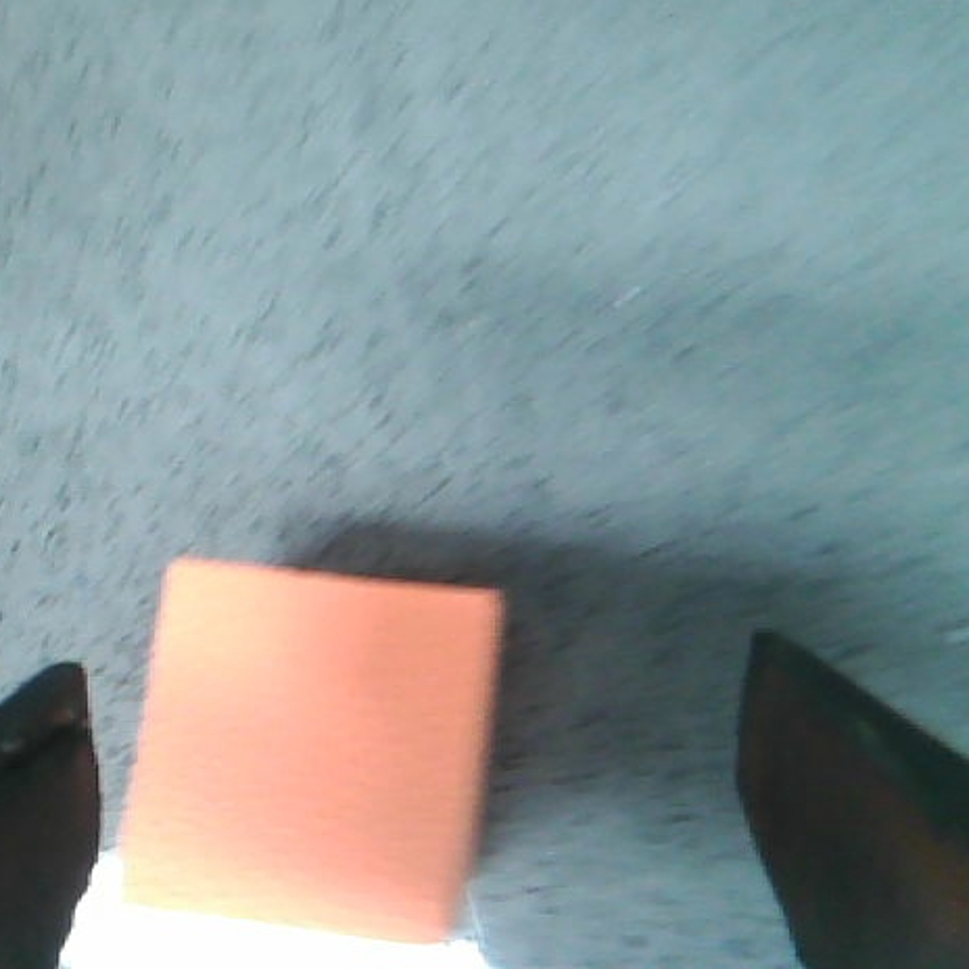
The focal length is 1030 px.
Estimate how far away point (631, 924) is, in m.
0.22
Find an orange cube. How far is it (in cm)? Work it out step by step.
Location: (314, 744)
Endpoints: (286, 924), (336, 577)
Size in the image = √((336 − 286)² + (924 − 577)²) = 351 px
Real size ≈ 5.6 cm
Depth = focal length × real size / size in the image = 1030 × 5.6 / 351 = 16.4 cm
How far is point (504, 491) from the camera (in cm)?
24.0
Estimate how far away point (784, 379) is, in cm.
23.9
